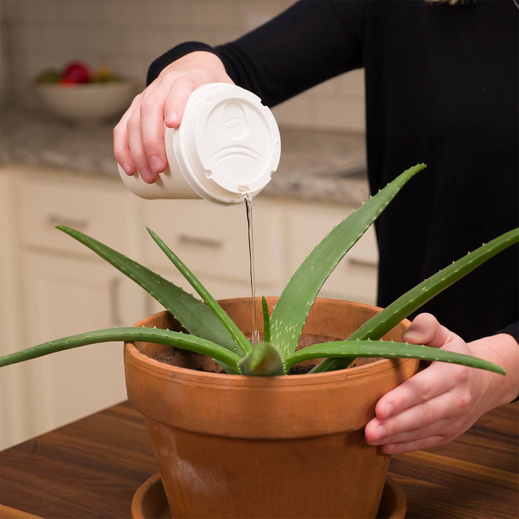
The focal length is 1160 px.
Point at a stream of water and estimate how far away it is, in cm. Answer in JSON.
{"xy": [251, 257], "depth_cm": 108.9}
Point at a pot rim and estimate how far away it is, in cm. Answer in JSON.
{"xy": [258, 380], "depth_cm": 91.6}
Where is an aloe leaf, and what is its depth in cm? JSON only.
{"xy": [387, 352], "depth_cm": 90.4}
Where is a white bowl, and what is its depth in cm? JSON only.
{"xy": [86, 99], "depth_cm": 282.2}
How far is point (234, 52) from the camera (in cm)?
151.4
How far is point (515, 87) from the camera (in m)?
1.459
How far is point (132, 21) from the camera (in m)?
3.031
